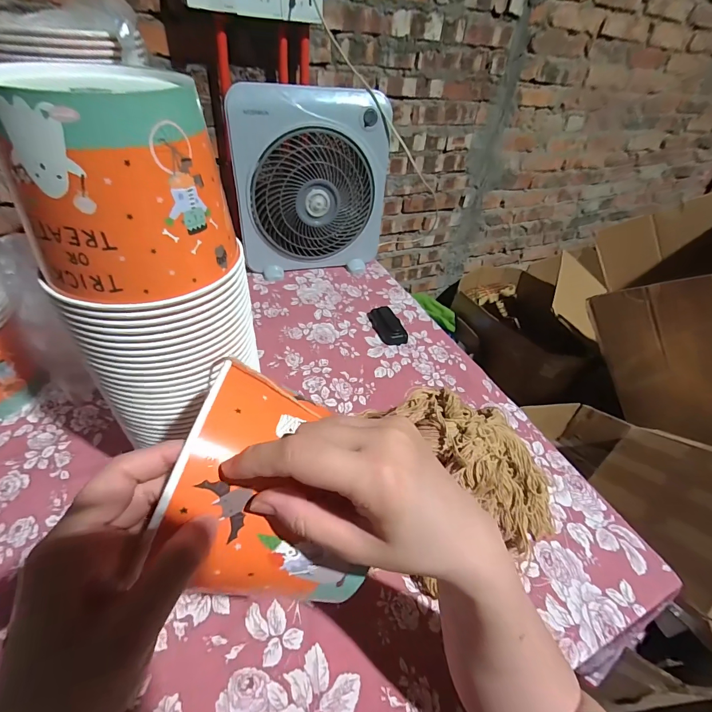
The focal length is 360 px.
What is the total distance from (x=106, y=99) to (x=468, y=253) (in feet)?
4.563

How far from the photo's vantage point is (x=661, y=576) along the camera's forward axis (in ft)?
1.447

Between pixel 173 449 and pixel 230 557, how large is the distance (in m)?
0.071

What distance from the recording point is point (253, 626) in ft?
1.225

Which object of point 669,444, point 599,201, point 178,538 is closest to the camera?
point 178,538

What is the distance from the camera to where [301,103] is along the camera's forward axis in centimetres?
69.4

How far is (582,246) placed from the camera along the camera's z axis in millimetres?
1713

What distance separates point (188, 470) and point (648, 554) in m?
0.562

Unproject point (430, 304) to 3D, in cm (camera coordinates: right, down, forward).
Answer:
(27.2, -18.8, 133.6)

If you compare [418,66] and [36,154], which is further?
[418,66]

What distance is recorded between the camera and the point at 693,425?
89.0 centimetres

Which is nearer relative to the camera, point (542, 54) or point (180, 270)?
point (180, 270)

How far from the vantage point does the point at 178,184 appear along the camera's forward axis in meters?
0.258

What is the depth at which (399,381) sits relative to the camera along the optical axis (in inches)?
25.48

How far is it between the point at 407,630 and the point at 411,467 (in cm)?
30.2

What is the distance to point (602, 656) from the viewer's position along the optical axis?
1.850 feet

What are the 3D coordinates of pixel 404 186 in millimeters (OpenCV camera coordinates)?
(154, -531, 1145)

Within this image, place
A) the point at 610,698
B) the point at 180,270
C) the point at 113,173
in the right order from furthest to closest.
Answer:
the point at 610,698
the point at 180,270
the point at 113,173

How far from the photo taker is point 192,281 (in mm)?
297

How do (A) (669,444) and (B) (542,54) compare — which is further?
(B) (542,54)

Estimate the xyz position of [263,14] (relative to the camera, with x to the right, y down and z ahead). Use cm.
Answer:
(-17.7, -65.6, 70.0)

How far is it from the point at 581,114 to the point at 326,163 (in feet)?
3.740

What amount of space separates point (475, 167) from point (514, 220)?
13.20 inches
